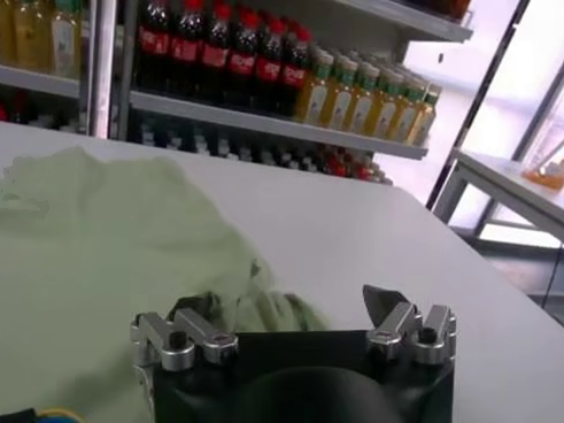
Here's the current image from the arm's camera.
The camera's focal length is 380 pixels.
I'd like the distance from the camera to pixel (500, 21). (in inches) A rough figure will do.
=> 65 inches.
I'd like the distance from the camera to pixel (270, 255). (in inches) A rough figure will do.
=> 13 inches.
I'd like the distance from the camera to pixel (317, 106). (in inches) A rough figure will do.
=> 41 inches.
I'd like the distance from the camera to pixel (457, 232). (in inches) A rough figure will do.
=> 93 inches.
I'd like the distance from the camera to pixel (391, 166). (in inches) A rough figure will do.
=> 73 inches.
